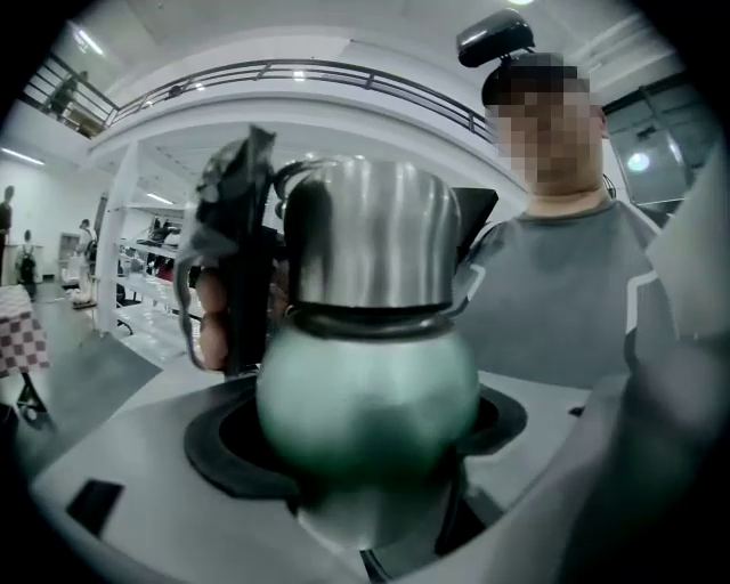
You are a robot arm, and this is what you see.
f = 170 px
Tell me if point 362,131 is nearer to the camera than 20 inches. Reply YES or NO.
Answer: NO
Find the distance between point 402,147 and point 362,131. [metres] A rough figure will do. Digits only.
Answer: 0.36
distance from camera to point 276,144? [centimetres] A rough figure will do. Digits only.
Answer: 164
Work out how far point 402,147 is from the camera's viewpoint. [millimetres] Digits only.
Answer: 1233
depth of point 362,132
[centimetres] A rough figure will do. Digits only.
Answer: 115
